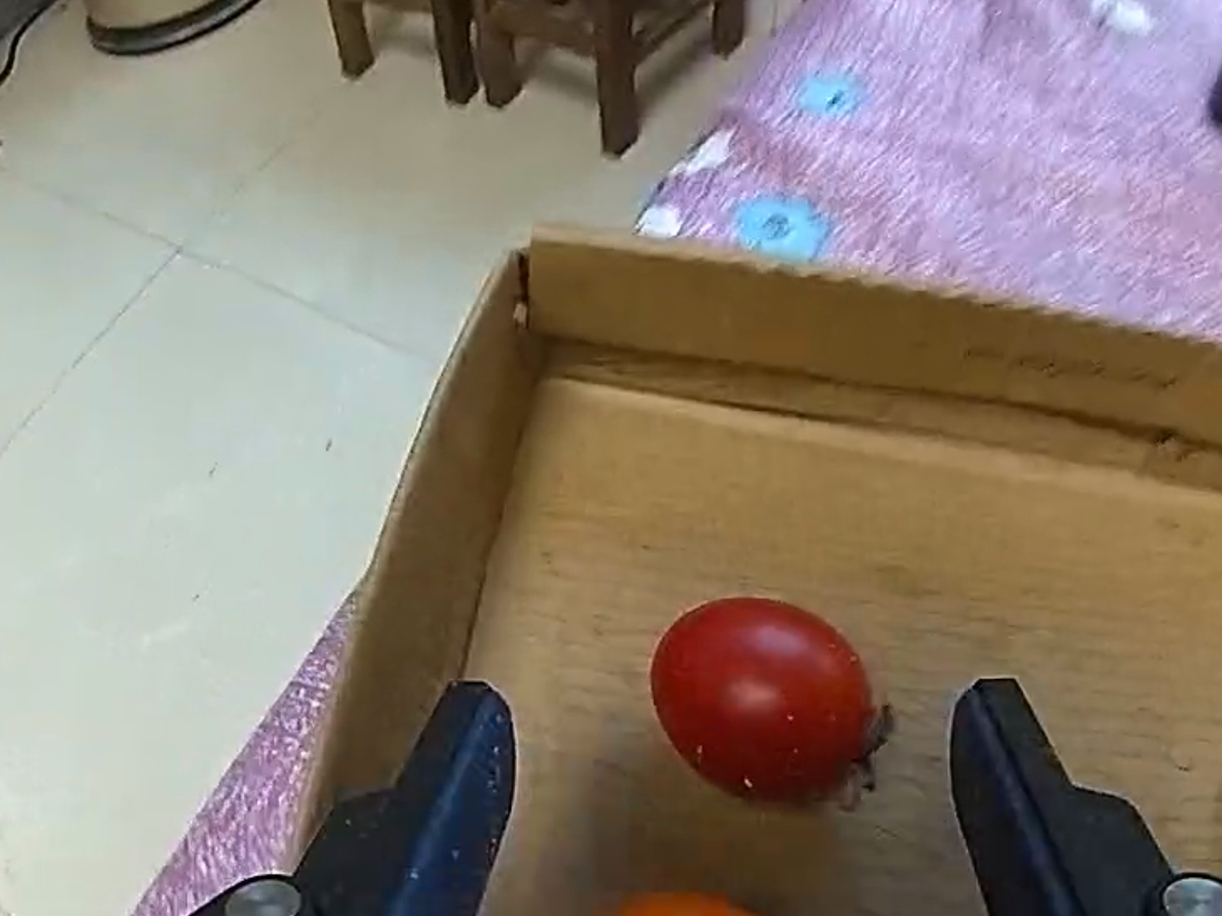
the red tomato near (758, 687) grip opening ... 1.3 in
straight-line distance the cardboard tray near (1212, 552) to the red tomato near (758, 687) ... 4.4 in
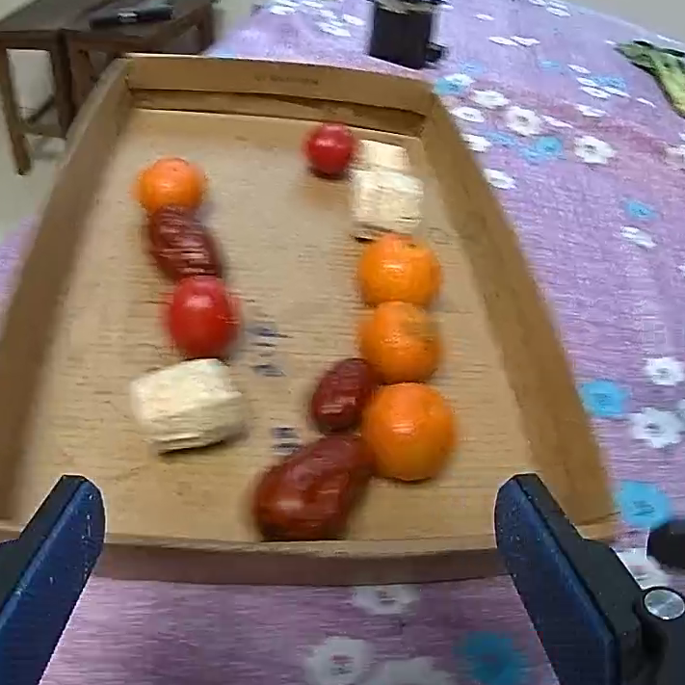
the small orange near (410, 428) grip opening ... 1.3 in
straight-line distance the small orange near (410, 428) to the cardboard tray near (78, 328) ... 5.4 in
